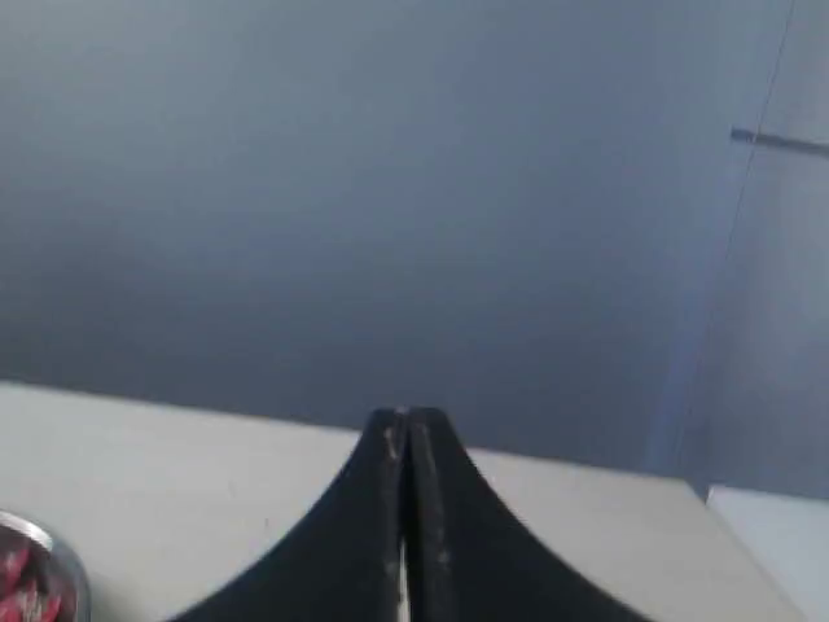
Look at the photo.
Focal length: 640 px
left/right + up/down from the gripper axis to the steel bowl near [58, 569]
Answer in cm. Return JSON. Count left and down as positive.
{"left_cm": 21.6, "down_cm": 23.3}
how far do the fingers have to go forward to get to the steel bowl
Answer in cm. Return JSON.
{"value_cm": 21.3}
